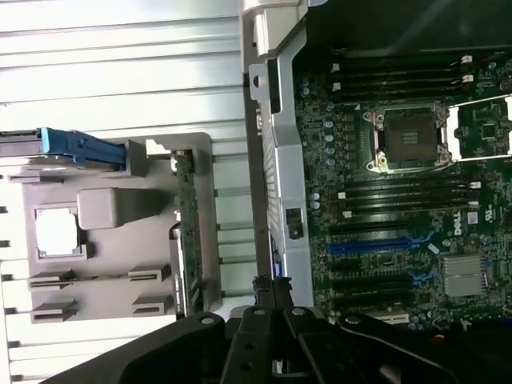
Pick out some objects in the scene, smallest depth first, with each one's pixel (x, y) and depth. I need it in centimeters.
open computer case: [379, 142], 34.6 cm
green computer motherboard: [408, 165], 35.1 cm

